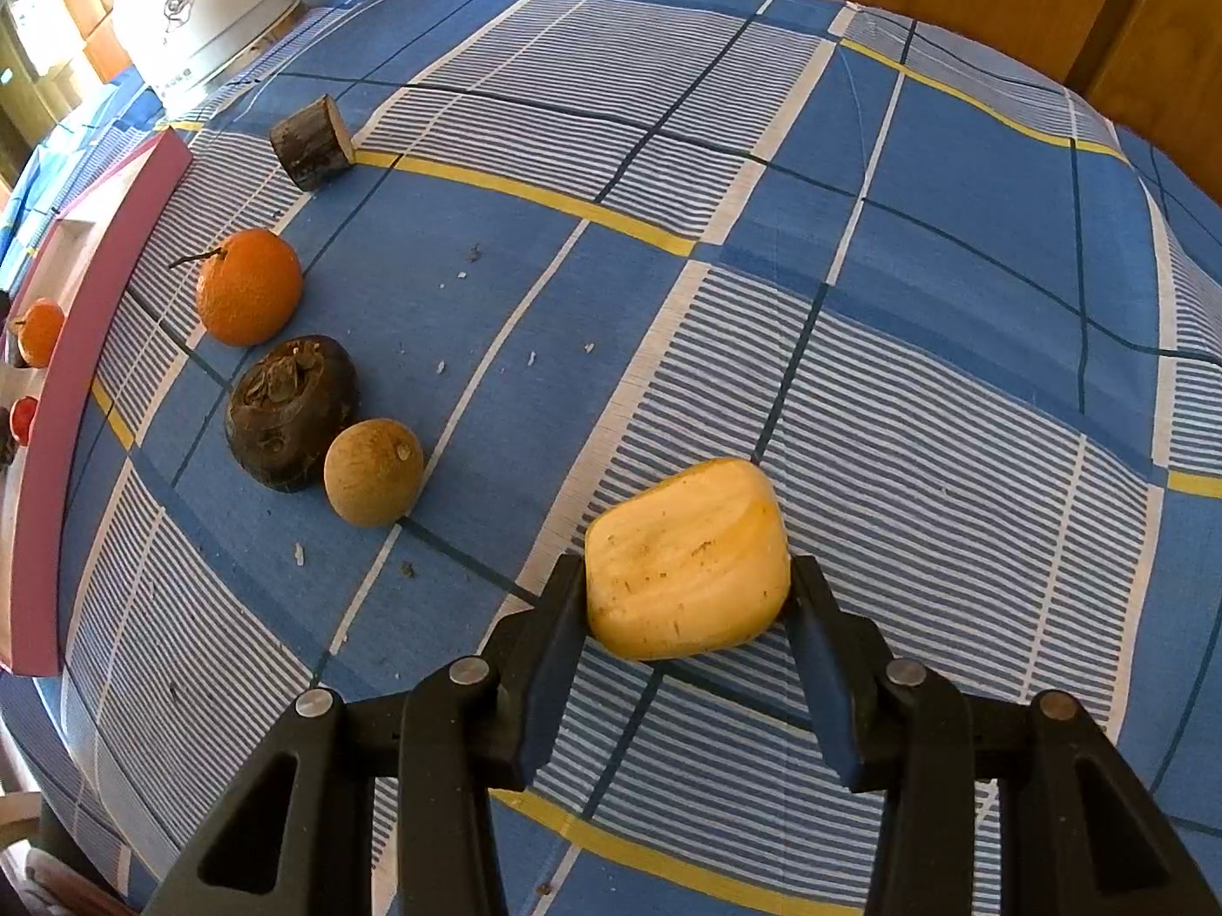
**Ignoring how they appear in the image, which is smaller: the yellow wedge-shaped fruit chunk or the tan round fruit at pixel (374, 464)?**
the tan round fruit

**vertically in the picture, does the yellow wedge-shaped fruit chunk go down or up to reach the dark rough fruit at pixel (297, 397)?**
up

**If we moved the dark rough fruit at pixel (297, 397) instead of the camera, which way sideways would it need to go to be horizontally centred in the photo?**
right

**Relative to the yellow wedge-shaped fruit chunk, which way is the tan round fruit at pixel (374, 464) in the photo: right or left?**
left

